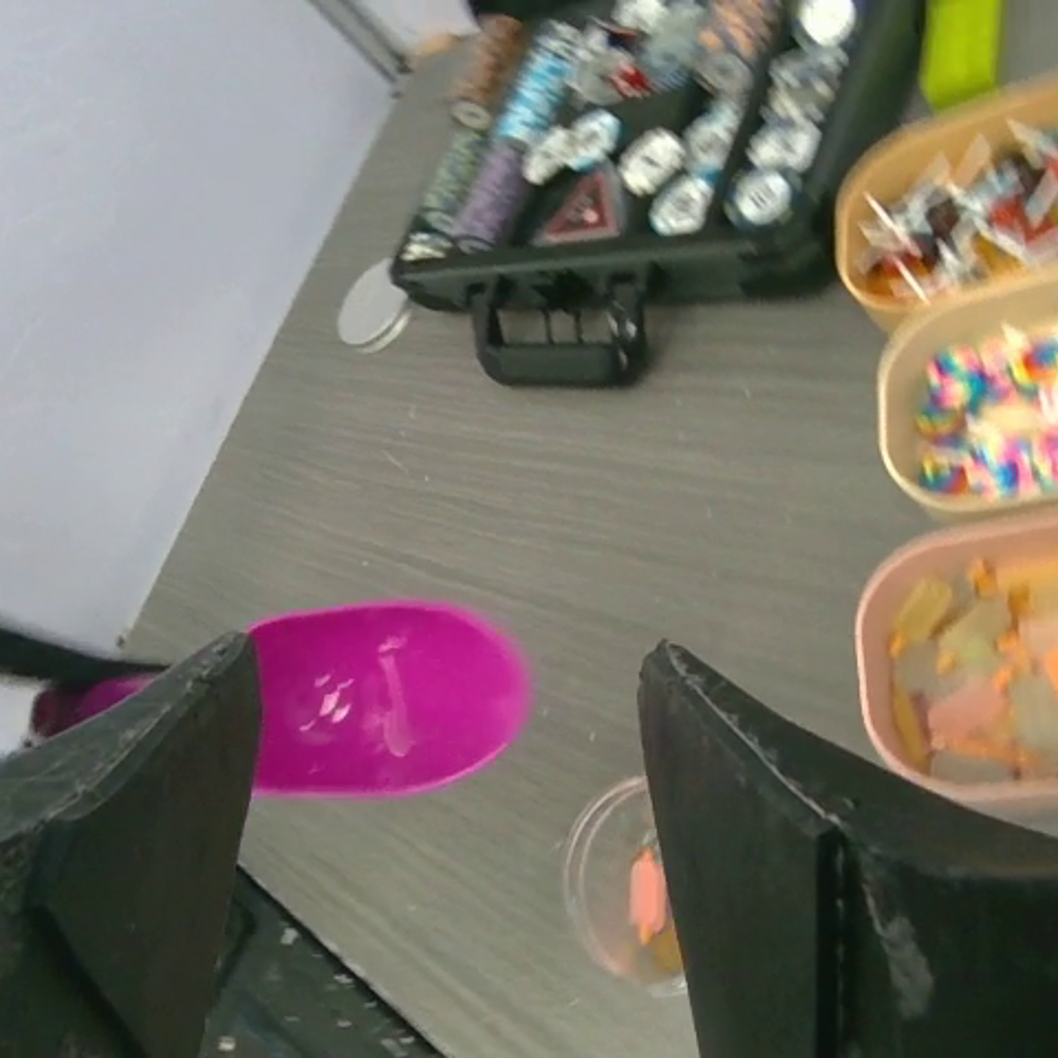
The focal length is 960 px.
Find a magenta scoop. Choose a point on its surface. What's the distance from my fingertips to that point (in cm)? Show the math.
Where the fingertips would meet: pixel (447, 656), depth ≈ 14.9 cm
Magenta scoop: pixel (391, 677), depth ≈ 28.1 cm
Forward = object depth - fingertip depth = 28.1 - 14.9 = 13.2 cm
Right of the fingertips ≈ -1.9 cm
Down from the fingertips ≈ 2.2 cm
Distance = sqrt(forward^2 + right^2 + down^2) = sqrt(13.2^2 + (-1.9)^2 + 2.2^2) = 13.5 cm
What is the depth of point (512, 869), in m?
0.491
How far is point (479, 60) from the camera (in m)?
0.650
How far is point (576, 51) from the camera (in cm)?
63.5
